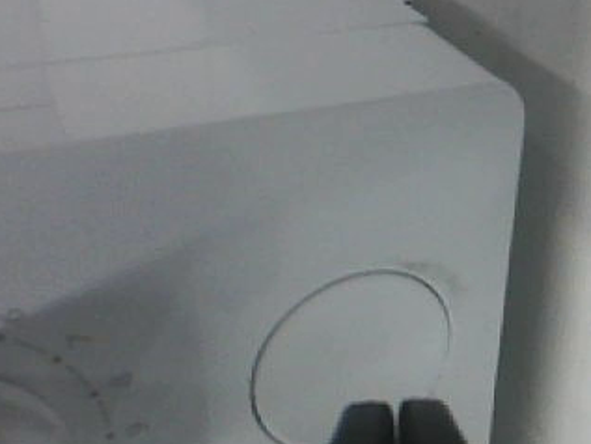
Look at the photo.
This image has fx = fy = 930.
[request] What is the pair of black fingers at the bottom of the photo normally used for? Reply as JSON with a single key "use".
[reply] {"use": "gripping and holding objects"}
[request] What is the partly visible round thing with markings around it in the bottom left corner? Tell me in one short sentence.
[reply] It looks like a control dial with marks around it.
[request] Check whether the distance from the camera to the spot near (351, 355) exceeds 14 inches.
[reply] No.
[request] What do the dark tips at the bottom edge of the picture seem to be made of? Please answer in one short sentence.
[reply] They look like black rubber or plastic.
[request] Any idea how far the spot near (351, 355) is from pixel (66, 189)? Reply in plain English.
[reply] I get 2.1 inches.
